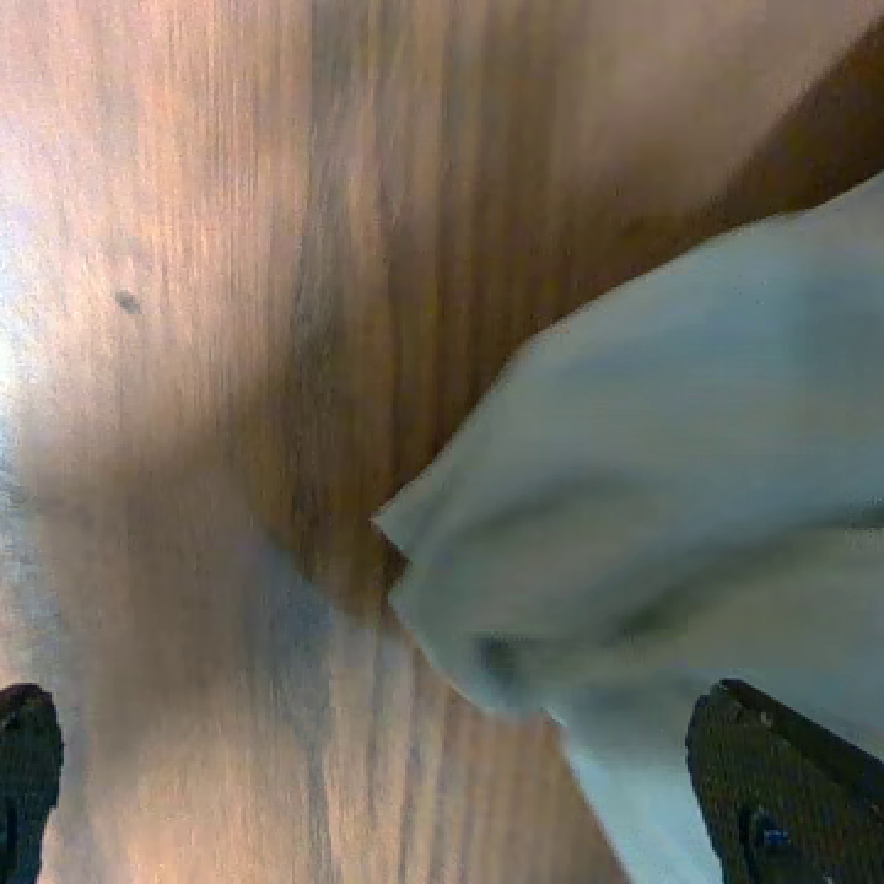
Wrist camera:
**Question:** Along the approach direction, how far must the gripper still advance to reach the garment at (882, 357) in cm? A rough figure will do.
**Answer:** 5 cm.

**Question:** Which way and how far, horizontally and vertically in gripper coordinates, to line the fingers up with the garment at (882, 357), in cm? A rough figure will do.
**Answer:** 8 cm right, 3 cm up.

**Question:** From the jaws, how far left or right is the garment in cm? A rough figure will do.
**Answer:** 8 cm right.

